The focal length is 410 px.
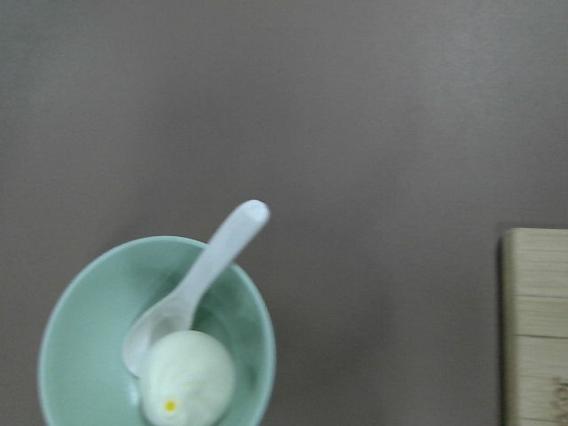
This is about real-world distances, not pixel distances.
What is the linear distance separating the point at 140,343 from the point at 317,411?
0.122 metres

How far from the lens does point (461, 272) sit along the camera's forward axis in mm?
263

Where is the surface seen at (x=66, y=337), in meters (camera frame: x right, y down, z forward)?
(-0.129, 0.074, 0.242)

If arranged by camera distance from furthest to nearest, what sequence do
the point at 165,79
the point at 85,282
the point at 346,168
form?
1. the point at 165,79
2. the point at 346,168
3. the point at 85,282

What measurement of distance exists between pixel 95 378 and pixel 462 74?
0.319m

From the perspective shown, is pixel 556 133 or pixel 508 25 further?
pixel 508 25

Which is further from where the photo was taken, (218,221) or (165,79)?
(165,79)

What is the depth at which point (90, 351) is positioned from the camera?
0.254 m

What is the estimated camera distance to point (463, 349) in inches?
9.95

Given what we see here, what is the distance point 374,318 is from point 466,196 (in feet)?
0.332

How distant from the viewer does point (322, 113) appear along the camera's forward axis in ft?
0.993

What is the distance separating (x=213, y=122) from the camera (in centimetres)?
31.4

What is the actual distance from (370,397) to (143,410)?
0.471 ft

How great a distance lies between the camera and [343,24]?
317 millimetres

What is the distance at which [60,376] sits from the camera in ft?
0.775

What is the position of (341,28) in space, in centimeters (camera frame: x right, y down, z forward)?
(4.3, -14.1, 31.6)

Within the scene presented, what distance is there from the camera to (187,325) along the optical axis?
26.9cm

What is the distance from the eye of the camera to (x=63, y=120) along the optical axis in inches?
13.17

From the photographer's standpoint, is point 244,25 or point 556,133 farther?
point 244,25

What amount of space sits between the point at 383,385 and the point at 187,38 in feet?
0.976

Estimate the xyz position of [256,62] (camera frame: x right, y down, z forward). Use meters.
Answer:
(-0.022, -0.116, 0.320)

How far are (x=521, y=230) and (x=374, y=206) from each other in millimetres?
90

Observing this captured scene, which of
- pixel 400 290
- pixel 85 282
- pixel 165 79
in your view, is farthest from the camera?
pixel 165 79
